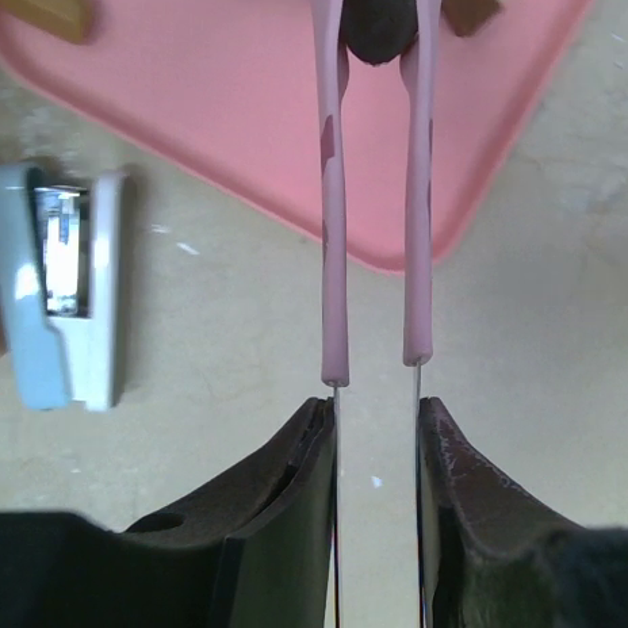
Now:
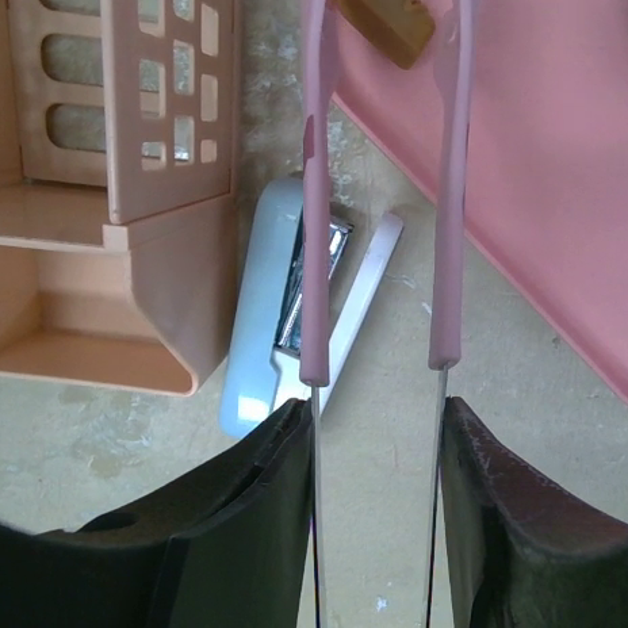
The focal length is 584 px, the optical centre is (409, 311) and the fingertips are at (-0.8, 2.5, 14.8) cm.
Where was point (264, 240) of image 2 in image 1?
out of view
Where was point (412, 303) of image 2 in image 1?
[168, 246]
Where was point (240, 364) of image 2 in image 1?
[18, 341]
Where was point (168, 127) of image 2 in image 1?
out of view
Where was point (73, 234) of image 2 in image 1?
out of view
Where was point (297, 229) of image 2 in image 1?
[22, 197]
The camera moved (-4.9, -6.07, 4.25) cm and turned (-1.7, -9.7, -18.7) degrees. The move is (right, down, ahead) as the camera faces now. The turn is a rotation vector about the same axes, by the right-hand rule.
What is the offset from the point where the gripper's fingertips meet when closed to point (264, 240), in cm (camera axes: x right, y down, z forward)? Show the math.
In image 1: out of view, so can't triangulate
Estimated depth ≈ 20.2 cm
Right of the camera = (x - centre x) · depth / focal length = (264 - 409) · 20.2 / 584 = -5.0 cm
Down from the camera = (y - centre y) · depth / focal length = (240 - 311) · 20.2 / 584 = -2.5 cm
Offset = (right, down, depth) - fingertips = (-5.0, -2.5, 20.2) - (-0.8, 2.5, 14.8) = (-4.2, -5.0, 5.4) cm
Would the fingertips close on that exact spot? no
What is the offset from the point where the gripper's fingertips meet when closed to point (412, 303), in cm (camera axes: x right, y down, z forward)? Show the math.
In image 1: (168, 246)
Lens distortion: small
Corrected for the turn = (168, 246) rotated by (1.7, 9.7, 18.7) degrees = (309, 177)
Shift in y = 177 - 303 = -126 px
Pixels from centre = 177 - 311 = -134 px
Depth = (focal length · move down - pixels from centre · move ahead) / shift = (584 · (-6.07) - (-134) · 4.25) / (-126) = (-3544.88 - (-569.5)) / (-126) = -2975.38 / (-126) = 23.6 cm
Right of the camera = (x - centre x) · depth / focal length = (412 - 409) · 23.6 / 584 = 0.1 cm
Down from the camera = (y - centre y) · depth / focal length = (303 - 311) · 23.6 / 584 = -0.3 cm
Offset = (right, down, depth) - fingertips = (0.1, -0.3, 23.6) - (-0.8, 2.5, 14.8) = (0.9, -2.8, 8.8) cm
Would the fingertips close on that exact spot? no
